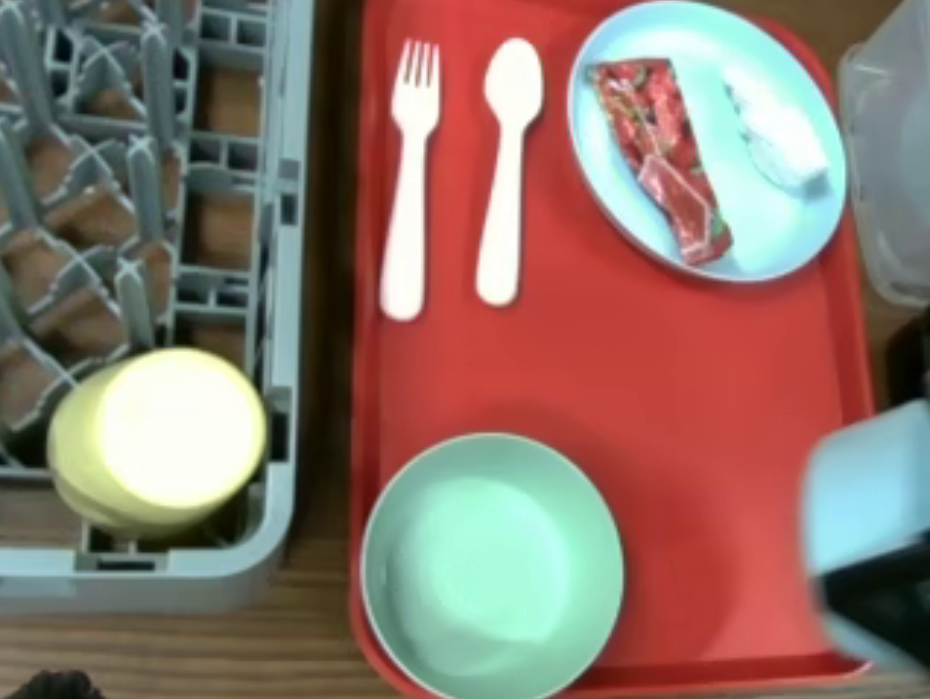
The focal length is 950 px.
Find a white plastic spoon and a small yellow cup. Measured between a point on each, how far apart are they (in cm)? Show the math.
White plastic spoon: pixel (510, 127), depth ≈ 52.4 cm
Small yellow cup: pixel (162, 431), depth ≈ 32.9 cm
Offset in the image plane ≈ 19.1 cm
Depth offset = 52.4 - 32.9 = 19.5 cm
Total distance = sqrt(offset in the image plane^2 + depth offset^2) = sqrt(19.1^2 + 19.5^2) = 27.3 cm
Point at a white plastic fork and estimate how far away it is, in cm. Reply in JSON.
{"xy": [405, 179], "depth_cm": 49.3}
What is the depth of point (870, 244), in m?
0.595
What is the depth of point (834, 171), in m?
0.586
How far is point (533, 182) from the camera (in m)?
0.530
